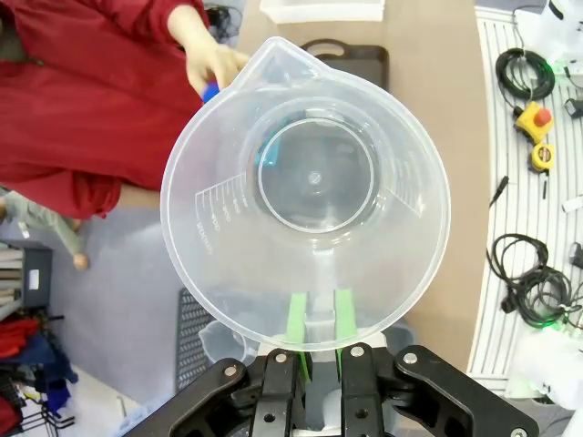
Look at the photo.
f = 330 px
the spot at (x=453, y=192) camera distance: 597mm.
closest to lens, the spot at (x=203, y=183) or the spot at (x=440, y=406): The spot at (x=440, y=406).
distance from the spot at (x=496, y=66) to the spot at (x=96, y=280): 2525mm.
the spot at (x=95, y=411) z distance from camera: 2052mm.
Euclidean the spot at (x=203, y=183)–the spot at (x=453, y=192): 593mm.
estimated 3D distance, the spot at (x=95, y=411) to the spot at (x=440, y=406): 2986mm.
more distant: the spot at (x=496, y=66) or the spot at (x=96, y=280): The spot at (x=96, y=280).
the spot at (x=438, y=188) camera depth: 96mm.
